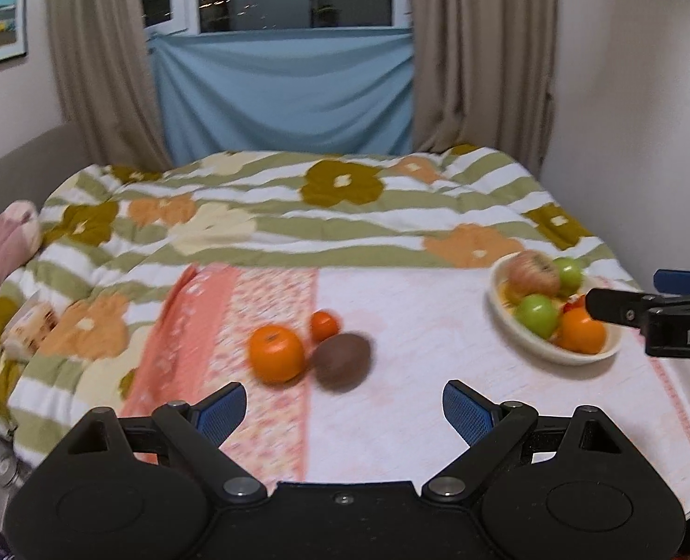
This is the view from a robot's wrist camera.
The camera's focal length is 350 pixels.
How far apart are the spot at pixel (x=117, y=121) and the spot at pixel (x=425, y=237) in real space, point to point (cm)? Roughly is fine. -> Best guess: 138 centimeters.
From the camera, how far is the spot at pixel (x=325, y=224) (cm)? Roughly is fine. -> 90 centimeters from the camera.
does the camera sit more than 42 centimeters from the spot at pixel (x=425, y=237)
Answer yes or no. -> yes
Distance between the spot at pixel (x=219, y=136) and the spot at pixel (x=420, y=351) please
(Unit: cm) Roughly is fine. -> Somewhere around 148 centimeters.
